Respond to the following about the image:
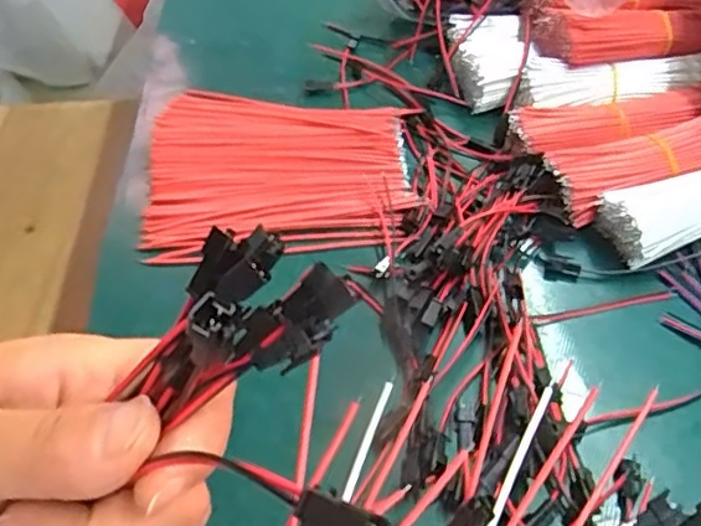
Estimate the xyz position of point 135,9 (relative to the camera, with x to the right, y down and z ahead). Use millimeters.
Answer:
(-476, -572, 1584)

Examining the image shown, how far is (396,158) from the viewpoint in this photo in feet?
1.375

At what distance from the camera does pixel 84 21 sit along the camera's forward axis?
1.629 meters

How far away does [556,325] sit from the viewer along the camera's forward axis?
1.147 feet

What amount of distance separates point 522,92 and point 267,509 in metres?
0.280

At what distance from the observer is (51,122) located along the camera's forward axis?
823 millimetres

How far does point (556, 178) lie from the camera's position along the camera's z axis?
384 mm

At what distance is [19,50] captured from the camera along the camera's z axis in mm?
1563

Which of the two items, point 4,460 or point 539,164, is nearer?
point 4,460

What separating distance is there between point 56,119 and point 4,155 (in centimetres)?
6.7

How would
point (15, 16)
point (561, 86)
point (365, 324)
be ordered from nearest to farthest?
1. point (365, 324)
2. point (561, 86)
3. point (15, 16)

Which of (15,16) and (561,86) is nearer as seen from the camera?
(561,86)

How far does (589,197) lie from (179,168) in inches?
9.27

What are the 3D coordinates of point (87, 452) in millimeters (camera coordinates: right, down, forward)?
(-60, 43, 173)

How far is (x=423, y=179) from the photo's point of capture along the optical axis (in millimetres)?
416

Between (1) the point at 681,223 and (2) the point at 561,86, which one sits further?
(2) the point at 561,86

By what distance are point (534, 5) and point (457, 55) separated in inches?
2.43

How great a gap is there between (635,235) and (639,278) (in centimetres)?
2.5

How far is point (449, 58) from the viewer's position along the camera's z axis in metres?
0.468

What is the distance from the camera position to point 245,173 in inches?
16.38

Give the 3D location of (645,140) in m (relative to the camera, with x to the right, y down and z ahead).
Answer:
(0.173, -0.072, 0.392)

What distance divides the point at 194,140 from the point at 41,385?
0.259m

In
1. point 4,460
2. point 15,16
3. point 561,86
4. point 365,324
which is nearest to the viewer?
point 4,460
